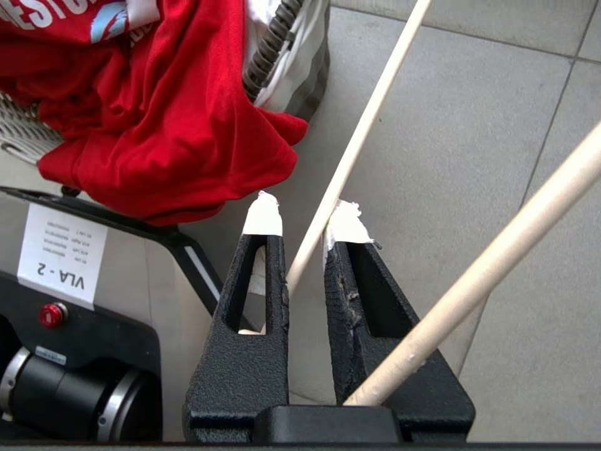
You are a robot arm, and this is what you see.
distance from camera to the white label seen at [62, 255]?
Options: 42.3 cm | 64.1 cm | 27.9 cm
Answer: 42.3 cm
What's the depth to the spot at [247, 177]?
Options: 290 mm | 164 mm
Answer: 290 mm
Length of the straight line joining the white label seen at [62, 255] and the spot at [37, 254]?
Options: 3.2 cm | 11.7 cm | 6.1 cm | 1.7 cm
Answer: 3.2 cm
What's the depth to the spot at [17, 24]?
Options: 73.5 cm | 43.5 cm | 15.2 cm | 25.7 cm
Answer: 25.7 cm
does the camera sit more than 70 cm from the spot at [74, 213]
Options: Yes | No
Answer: No
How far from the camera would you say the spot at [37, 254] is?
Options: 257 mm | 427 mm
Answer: 427 mm
